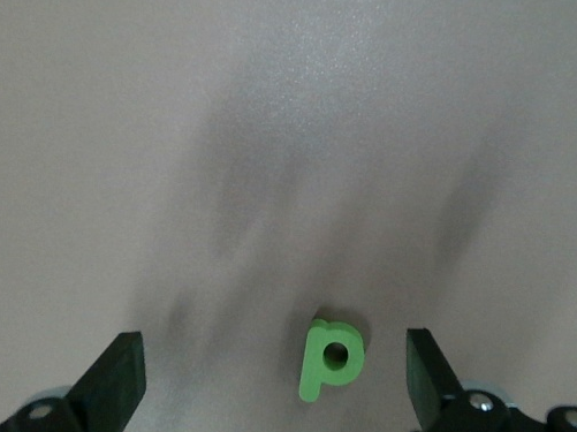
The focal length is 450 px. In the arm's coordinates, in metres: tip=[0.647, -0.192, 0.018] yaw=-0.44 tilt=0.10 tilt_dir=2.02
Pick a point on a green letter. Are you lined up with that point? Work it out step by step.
Green letter: at (334, 345)
Spot straight below the gripper: (282, 315)
Error right in the image: about 0.021 m
Error up in the image: about -0.012 m
Image right, in the arm's axes = (cos(yaw), sin(yaw)) = (cos(-0.44), sin(-0.44)) = (0.905, -0.426)
Image up, in the arm's axes = (-sin(yaw), cos(yaw)) = (0.426, 0.905)
Move = error right * image right + error up * image up = 0.021 * (0.905, -0.426) + (-0.012) * (0.426, 0.905) = (0.014, -0.020) m
New position = tip + move = (0.647, -0.192) + (0.014, -0.020) = (0.661, -0.212) m
Length of the move = sqrt(0.014^2 + (-0.020)^2) = 0.024 m
Lined up (within 0.02 m)? 0.024 >= 0.02, so no
